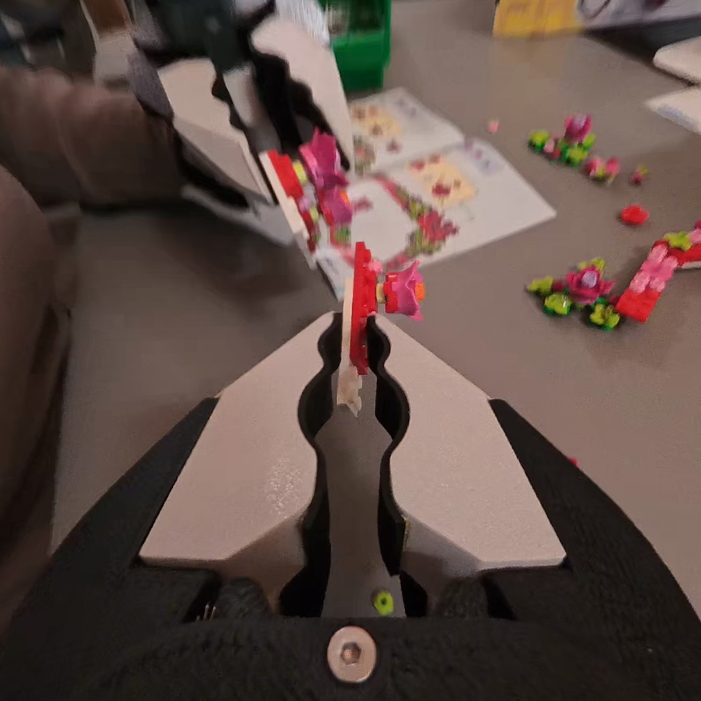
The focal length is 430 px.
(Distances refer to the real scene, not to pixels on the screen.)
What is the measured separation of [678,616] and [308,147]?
16.0 cm

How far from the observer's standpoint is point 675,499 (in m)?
0.184

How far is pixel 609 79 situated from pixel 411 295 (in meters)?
0.430

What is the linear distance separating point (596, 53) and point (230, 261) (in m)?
0.457

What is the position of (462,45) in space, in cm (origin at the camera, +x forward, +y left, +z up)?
(51.6, -13.3, 36.5)

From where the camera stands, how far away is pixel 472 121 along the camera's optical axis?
0.402 metres

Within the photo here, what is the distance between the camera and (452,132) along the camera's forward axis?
388 millimetres

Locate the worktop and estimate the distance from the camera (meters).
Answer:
(621, 453), 0.199 meters

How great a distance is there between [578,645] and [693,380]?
22.0 cm

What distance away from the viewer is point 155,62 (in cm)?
20.8

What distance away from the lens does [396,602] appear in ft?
0.566

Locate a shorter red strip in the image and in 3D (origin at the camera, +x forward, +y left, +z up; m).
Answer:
(362, 292), at (0.154, -0.004, 0.021)

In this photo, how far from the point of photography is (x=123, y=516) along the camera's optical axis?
0.071 m

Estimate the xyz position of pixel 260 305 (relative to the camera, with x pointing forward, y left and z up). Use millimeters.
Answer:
(286, 60, 30)

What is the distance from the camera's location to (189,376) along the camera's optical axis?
0.840 feet

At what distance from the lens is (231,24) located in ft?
0.680
